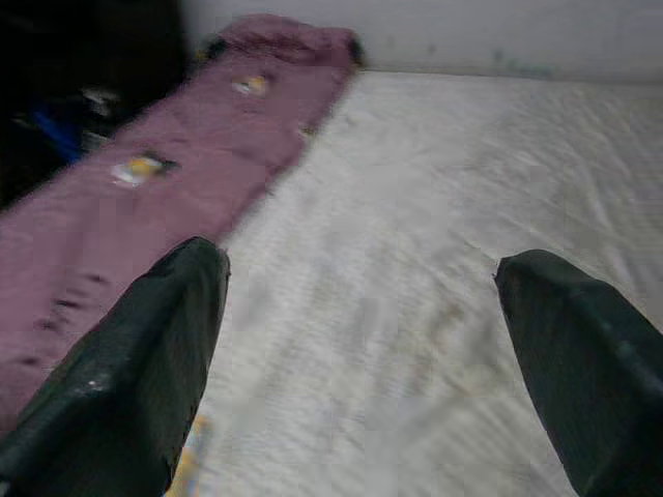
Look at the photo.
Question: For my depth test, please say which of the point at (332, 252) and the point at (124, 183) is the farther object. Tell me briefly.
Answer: The point at (124, 183) is the farther one.

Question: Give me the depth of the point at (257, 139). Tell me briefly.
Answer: Depth: 89.8 cm.

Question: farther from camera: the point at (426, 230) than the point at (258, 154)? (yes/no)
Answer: no

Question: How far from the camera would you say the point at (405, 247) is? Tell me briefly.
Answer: 64.4 cm, roughly.

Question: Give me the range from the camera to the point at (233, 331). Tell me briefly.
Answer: Looks like 53.3 cm.

